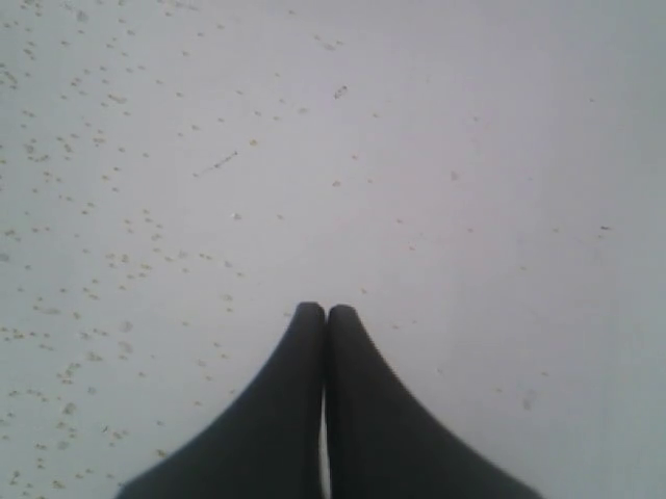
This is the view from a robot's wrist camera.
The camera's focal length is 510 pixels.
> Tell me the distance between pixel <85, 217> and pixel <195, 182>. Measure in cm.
5.0 cm.
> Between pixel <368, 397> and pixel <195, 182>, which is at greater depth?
Pixel <195, 182>.
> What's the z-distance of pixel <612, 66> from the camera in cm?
25.6 cm.
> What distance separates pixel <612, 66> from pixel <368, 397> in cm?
24.4 cm.
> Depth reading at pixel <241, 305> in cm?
23.1 cm.
